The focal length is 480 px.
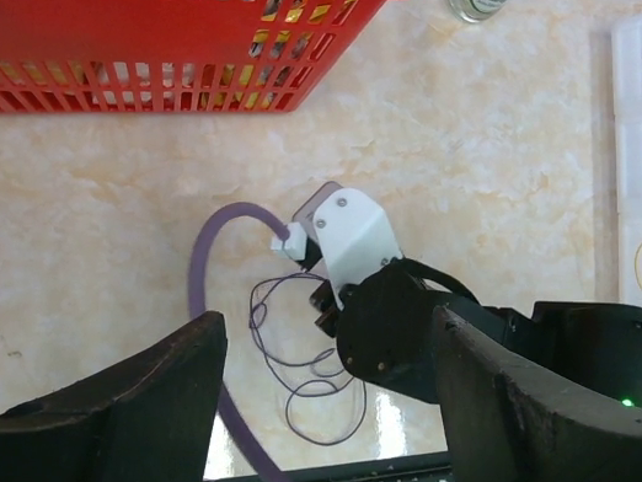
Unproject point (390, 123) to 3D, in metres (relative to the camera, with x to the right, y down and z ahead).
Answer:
(0.073, -0.124, 0.512)

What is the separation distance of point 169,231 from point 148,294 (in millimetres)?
59

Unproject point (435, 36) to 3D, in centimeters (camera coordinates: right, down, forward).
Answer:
(13.0, -23.2, 55.0)

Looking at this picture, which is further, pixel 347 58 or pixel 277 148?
pixel 347 58

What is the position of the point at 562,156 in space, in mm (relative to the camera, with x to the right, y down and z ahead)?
(283, -98, 561)

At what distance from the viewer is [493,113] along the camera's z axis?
54.8cm

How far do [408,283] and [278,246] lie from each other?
4.46 inches

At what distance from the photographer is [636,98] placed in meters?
0.550

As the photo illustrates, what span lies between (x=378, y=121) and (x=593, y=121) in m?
0.282

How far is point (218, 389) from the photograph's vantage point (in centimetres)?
13.6

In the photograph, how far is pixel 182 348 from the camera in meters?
0.108

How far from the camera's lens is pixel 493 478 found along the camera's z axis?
3.52 inches

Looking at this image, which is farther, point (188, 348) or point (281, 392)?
point (281, 392)

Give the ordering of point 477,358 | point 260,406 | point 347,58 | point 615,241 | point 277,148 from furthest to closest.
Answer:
point 615,241, point 347,58, point 277,148, point 260,406, point 477,358

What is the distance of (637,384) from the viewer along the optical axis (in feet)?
0.648

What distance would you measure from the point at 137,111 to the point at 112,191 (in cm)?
7.4

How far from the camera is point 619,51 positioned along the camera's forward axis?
22.61 inches

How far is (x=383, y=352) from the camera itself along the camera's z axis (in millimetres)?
216

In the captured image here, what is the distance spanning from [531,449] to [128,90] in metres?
0.394

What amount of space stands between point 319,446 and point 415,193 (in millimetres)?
267

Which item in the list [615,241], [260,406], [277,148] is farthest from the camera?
[615,241]

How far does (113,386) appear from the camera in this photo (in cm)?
8.5

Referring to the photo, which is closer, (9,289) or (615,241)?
(9,289)
